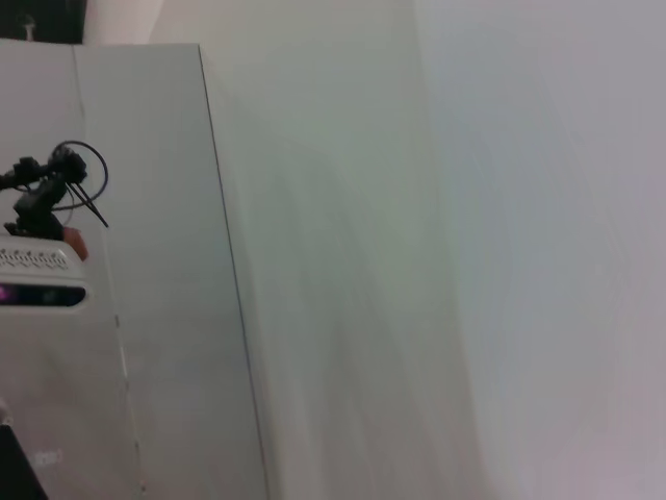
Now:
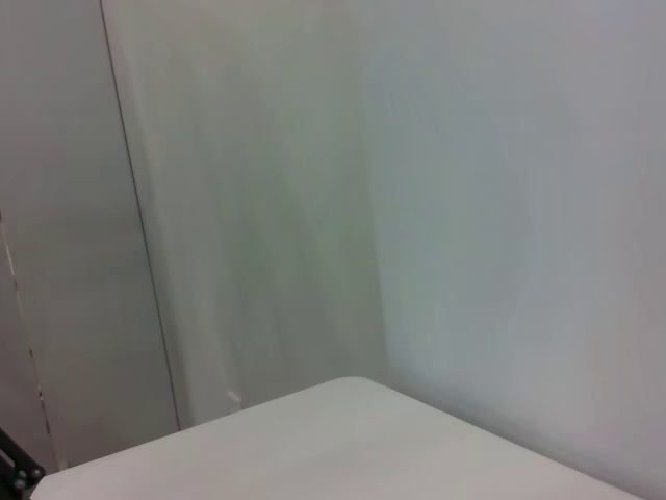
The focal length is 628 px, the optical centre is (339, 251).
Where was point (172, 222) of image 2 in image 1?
[273, 332]
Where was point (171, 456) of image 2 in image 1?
out of view
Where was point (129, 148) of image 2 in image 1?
[237, 261]
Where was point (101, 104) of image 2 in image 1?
[214, 223]
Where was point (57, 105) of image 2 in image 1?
[177, 225]
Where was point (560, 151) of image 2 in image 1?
[650, 295]
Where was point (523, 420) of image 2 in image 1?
out of view
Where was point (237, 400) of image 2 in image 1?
out of view
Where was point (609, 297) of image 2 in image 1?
out of view
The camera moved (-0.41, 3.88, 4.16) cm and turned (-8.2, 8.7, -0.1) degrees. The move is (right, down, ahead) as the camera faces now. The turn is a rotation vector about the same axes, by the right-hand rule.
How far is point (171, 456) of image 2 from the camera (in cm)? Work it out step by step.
Match in image 1: out of view, so can't triangulate
Depth ≈ 67.7 cm
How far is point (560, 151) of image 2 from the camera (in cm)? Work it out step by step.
Match in image 1: (650, 295)
Lens distortion: small
Without the rotation = (650, 295) rotated by (8.2, -8.7, 0.1) degrees = (539, 205)
Parallax in y = 205 − 151 = 54 px
Pixels from centre = 205 − 251 = -46 px
Depth = (focal length × move down − pixels from centre × move ahead) ÷ parallax = (628 × 3.88 − (-46) × 4.16) ÷ 54 = (2436.64 − (-191.36)) ÷ 54 = 2628 ÷ 54 = 48.7 cm
